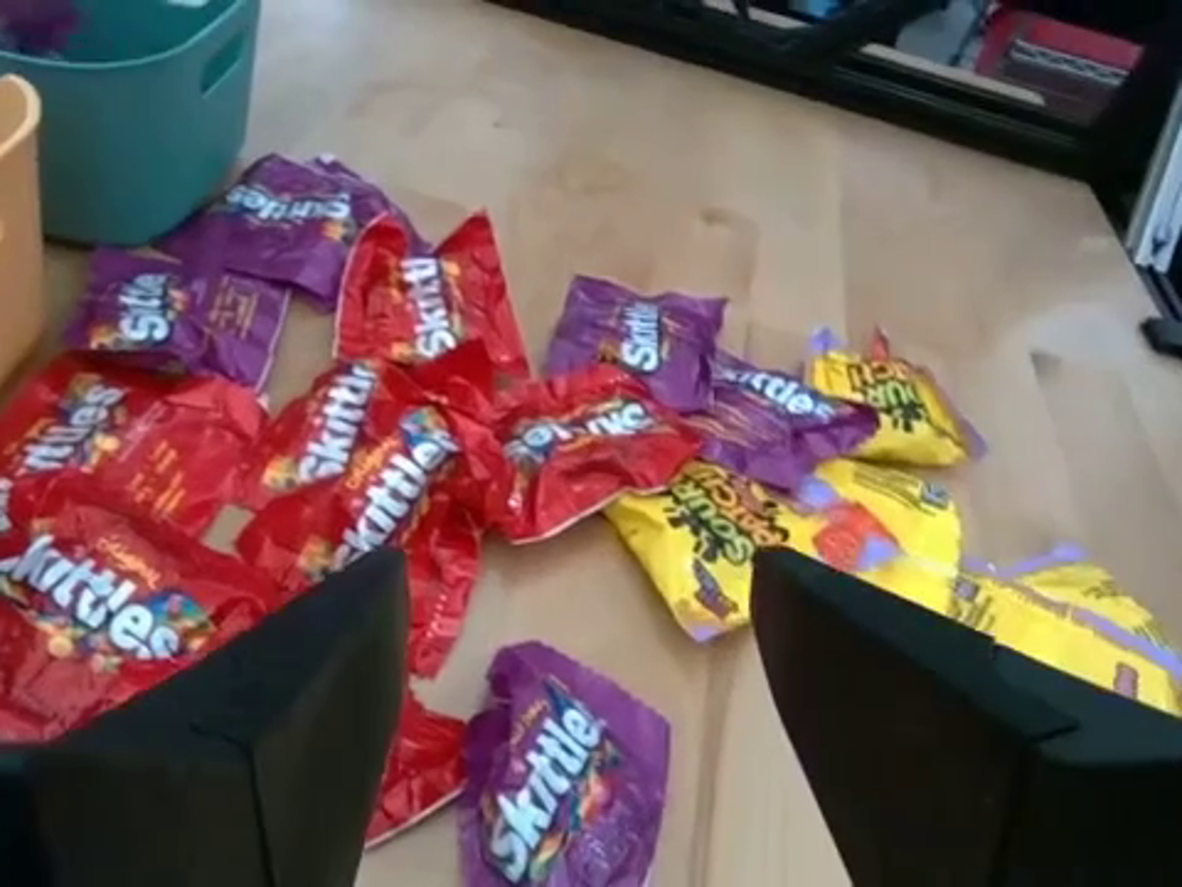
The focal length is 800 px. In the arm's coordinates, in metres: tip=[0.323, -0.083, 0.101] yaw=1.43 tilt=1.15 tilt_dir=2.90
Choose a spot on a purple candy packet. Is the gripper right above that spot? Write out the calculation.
Purple candy packet: at (565, 740)
Spot straight below the gripper: (454, 856)
Error right in the picture: about 0.024 m
Error up in the picture: about 0.024 m
Picture right, in the arm's axes = (cos(yaw), sin(yaw)) = (cos(1.43), sin(1.43)) = (0.140, 0.990)
Picture up, in the arm's axes = (-sin(yaw), cos(yaw)) = (-0.990, 0.140)
Move = error right * picture right + error up * picture up = 0.024 * (0.140, 0.990) + 0.024 * (-0.990, 0.140) = (-0.020, 0.027) m
Target = tip + move = (0.323, -0.083) + (-0.020, 0.027) = (0.303, -0.056) m
Length of the move = sqrt((-0.020)^2 + 0.027^2) = 0.034 m
Lined up (within 0.02 m)? 0.034 >= 0.02, so no
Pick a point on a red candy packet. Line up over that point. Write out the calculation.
Red candy packet: at (50, 614)
Spot straight below the gripper: (454, 856)
Error right in the picture: about -0.104 m
Error up in the picture: about 0.045 m
Picture right, in the arm's axes = (cos(yaw), sin(yaw)) = (cos(1.43), sin(1.43)) = (0.140, 0.990)
Picture up, in the arm's axes = (-sin(yaw), cos(yaw)) = (-0.990, 0.140)
Move = error right * picture right + error up * picture up = -0.104 * (0.140, 0.990) + 0.045 * (-0.990, 0.140) = (-0.059, -0.097) m
Target = tip + move = (0.323, -0.083) + (-0.059, -0.097) = (0.264, -0.180) m
Length of the move = sqrt((-0.059)^2 + (-0.097)^2) = 0.114 m
Lined up already (within 0.02 m)? 0.114 >= 0.02, so no
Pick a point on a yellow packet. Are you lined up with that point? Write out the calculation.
Yellow packet: at (927, 434)
Spot straight below the gripper: (454, 856)
Error right in the picture: about 0.171 m
Error up in the picture: about 0.156 m
Picture right, in the arm's axes = (cos(yaw), sin(yaw)) = (cos(1.43), sin(1.43)) = (0.140, 0.990)
Picture up, in the arm's axes = (-sin(yaw), cos(yaw)) = (-0.990, 0.140)
Move = error right * picture right + error up * picture up = 0.171 * (0.140, 0.990) + 0.156 * (-0.990, 0.140) = (-0.131, 0.191) m
Target = tip + move = (0.323, -0.083) + (-0.131, 0.191) = (0.192, 0.108) m
Length of the move = sqrt((-0.131)^2 + 0.191^2) = 0.232 m
Lined up (within 0.02 m)? 0.232 >= 0.02, so no
